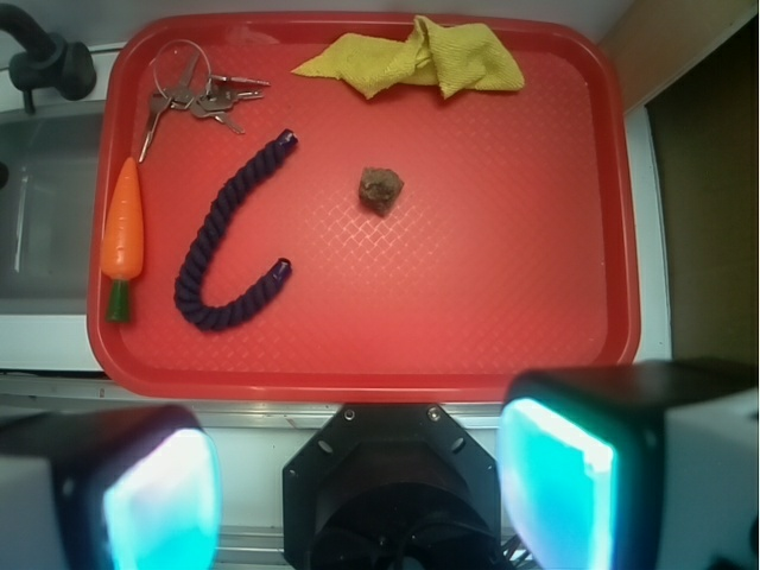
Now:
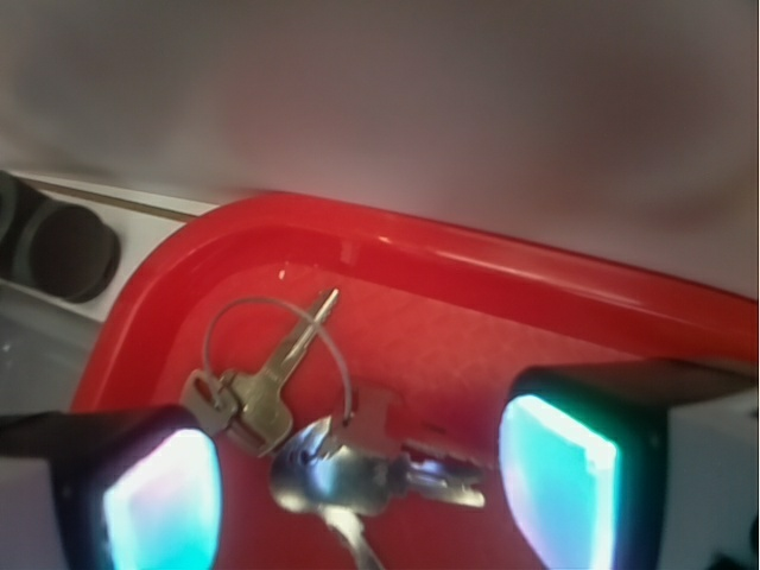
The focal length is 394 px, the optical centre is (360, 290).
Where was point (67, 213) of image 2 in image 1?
[79, 45]
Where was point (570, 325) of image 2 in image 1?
[279, 37]
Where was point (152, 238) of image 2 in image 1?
[111, 58]
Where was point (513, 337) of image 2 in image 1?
[263, 48]
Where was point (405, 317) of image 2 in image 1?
[225, 52]
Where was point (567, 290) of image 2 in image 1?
[271, 22]
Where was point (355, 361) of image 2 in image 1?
[211, 70]
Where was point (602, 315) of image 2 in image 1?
[285, 29]
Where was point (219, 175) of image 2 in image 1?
[140, 17]
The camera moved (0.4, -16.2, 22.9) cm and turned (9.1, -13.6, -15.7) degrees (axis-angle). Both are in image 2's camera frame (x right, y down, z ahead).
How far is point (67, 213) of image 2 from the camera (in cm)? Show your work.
Same point in image 1: (79, 45)
Lens distortion: too large to triangulate
Depth by eye: about 12.4 cm
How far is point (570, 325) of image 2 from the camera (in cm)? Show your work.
Same point in image 1: (279, 37)
Lens distortion: too large to triangulate
Depth by eye: about 10.5 cm
